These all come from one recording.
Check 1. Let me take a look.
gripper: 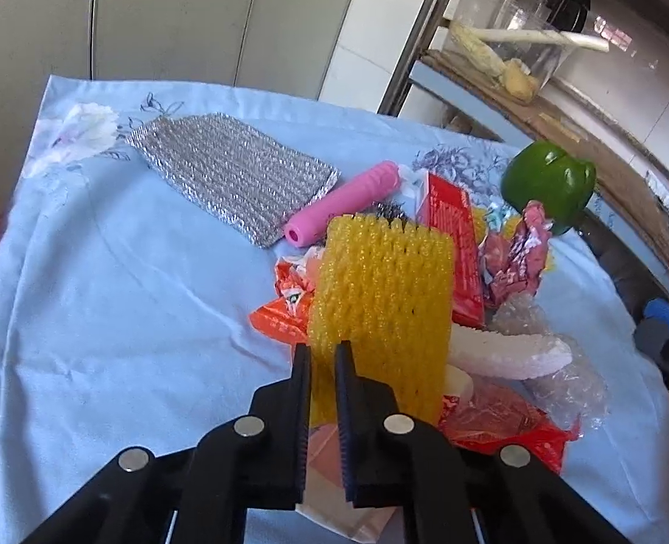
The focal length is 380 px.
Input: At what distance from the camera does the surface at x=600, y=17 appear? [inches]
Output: approx. 21.4 inches
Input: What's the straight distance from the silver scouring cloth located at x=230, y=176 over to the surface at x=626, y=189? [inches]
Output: approx. 24.0 inches
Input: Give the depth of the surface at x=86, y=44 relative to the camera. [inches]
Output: approx. 19.8 inches
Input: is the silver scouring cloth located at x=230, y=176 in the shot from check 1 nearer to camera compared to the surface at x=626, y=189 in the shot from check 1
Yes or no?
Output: yes
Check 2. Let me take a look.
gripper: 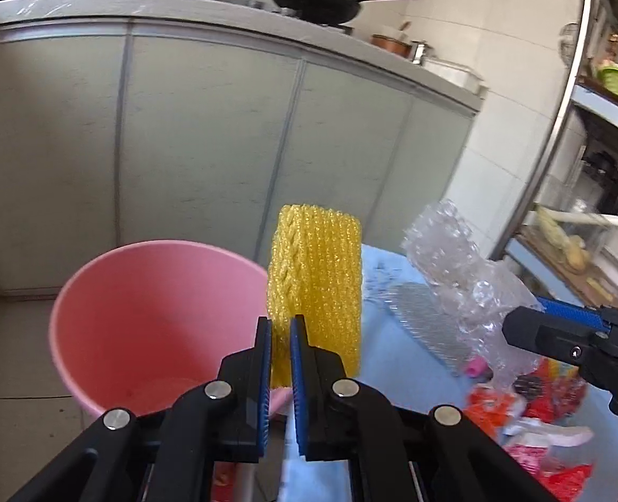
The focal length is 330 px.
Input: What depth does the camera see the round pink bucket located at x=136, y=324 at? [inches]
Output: approx. 13.3 inches
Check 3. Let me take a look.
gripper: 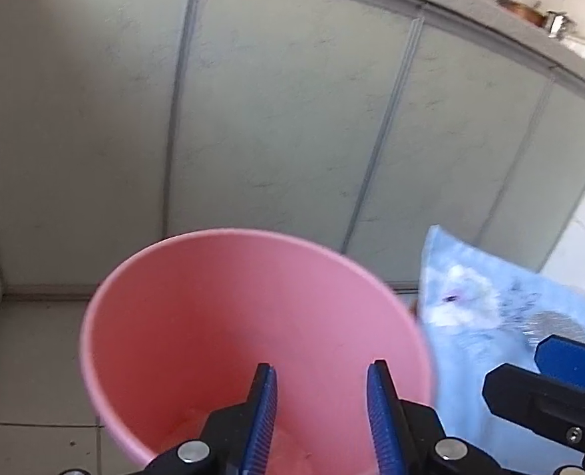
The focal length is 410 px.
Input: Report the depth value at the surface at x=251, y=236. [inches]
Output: approx. 13.2 inches
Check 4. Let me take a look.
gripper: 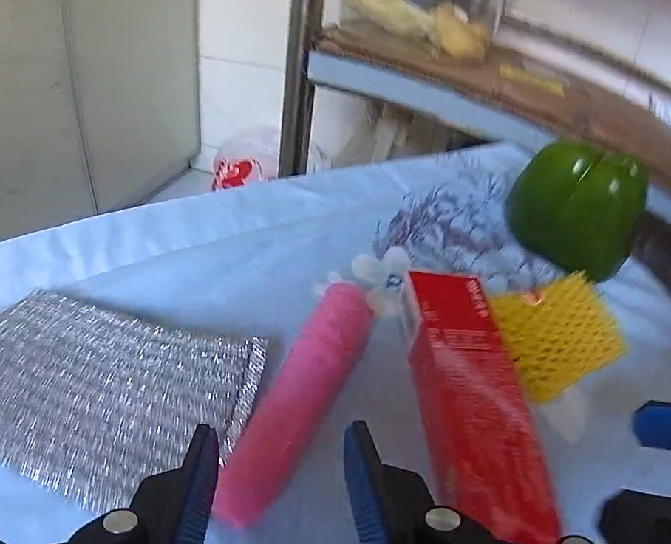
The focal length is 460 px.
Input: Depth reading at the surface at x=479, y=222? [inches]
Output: approx. 11.4 inches
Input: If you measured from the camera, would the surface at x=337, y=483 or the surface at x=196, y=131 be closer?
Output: the surface at x=337, y=483
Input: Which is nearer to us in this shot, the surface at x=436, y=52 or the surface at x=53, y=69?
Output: the surface at x=436, y=52
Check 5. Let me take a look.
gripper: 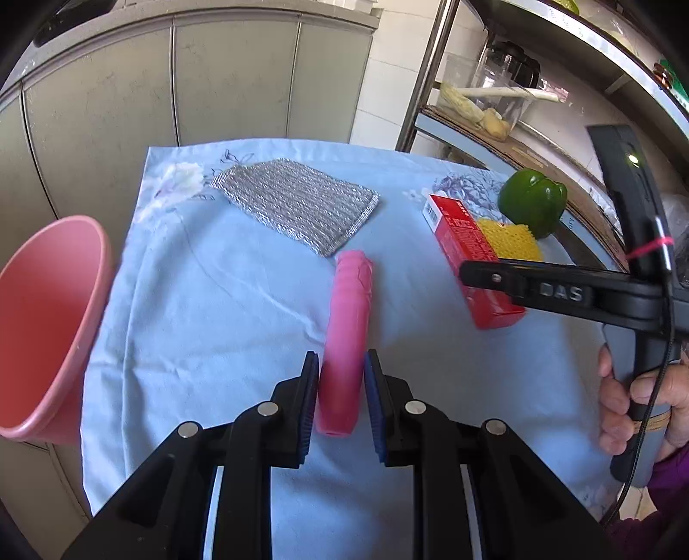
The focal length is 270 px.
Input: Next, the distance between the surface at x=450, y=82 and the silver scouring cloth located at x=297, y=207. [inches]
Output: approx. 21.9 inches
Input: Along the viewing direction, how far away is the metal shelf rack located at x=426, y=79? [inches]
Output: approx. 16.3 inches
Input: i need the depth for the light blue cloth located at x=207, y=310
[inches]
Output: approx. 5.9 inches
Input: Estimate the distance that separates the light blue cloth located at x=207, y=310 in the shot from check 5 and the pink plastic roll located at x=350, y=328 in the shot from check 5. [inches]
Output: approx. 3.5 inches
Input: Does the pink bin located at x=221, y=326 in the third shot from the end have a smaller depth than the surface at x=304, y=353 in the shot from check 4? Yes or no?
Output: no
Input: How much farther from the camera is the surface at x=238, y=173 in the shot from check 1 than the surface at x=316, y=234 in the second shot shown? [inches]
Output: 3.8 inches
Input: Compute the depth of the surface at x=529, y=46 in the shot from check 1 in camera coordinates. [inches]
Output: approx. 20.2 inches
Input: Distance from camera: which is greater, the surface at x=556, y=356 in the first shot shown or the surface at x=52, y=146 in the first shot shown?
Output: the surface at x=52, y=146 in the first shot shown
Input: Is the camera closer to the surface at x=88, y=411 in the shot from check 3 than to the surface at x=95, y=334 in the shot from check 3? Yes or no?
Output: no
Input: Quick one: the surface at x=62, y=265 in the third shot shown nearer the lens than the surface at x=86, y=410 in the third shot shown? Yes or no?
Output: no
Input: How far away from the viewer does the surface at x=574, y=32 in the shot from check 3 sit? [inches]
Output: approx. 39.1 inches
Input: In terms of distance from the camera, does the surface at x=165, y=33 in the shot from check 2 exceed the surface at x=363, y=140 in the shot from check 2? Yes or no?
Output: no
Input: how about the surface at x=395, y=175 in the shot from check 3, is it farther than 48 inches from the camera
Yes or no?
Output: no
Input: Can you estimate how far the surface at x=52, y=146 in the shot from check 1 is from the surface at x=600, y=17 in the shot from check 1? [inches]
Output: approx. 39.9 inches
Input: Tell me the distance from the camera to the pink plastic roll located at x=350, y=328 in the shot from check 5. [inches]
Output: approx. 5.3 inches
